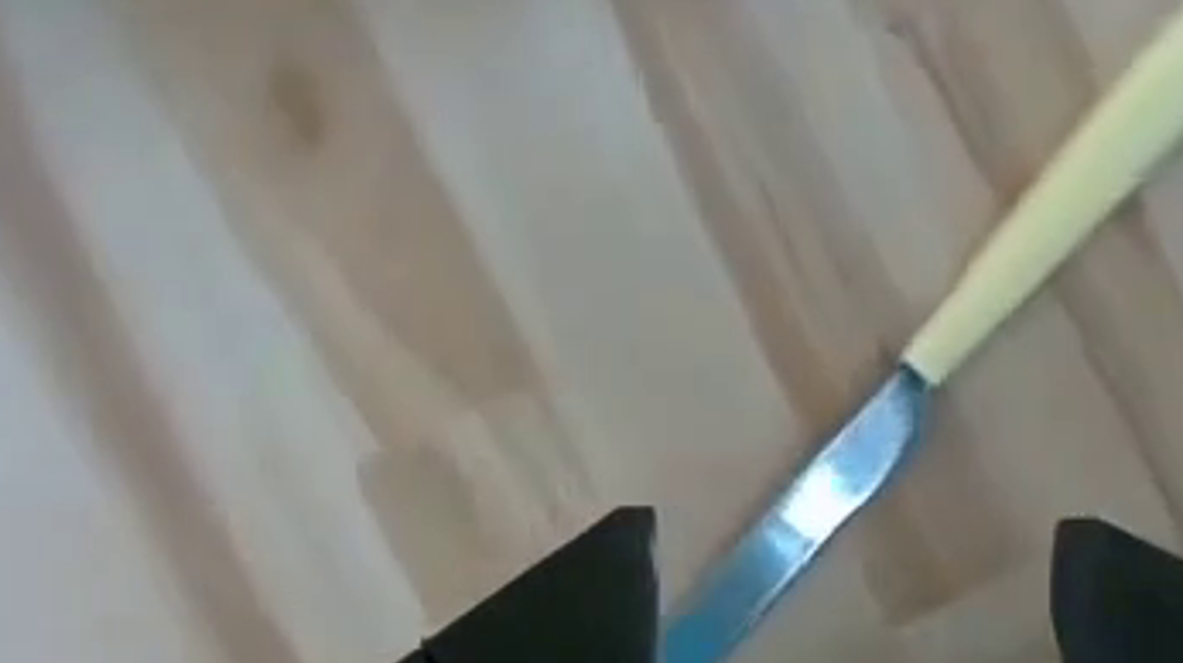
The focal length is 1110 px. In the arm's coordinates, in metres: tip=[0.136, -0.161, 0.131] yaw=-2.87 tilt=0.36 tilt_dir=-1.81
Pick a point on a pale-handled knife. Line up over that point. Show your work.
Pale-handled knife: pixel (1075, 182)
Spot straight below the gripper: (697, 436)
Gap right in the image ≈ 0.080 m
Gap up in the image ≈ 0.053 m
Image right, in the arm's axes = (cos(yaw), sin(yaw)) = (cos(-2.87), sin(-2.87)) = (-0.963, -0.268)
Image up, in the arm's axes = (-sin(yaw), cos(yaw)) = (0.268, -0.963)
Move = gap right × image right + gap up × image up = 0.080 × (-0.963, -0.268) + 0.053 × (0.268, -0.963) = (-0.063, -0.072) m
Goal = tip + move = (0.136, -0.161) + (-0.063, -0.072) = (0.073, -0.233) m
Distance to move = √((-0.063)² + (-0.072)²) = 0.096 m
Already lined up (within 0.02 m)? 0.096 ≥ 0.02, so no
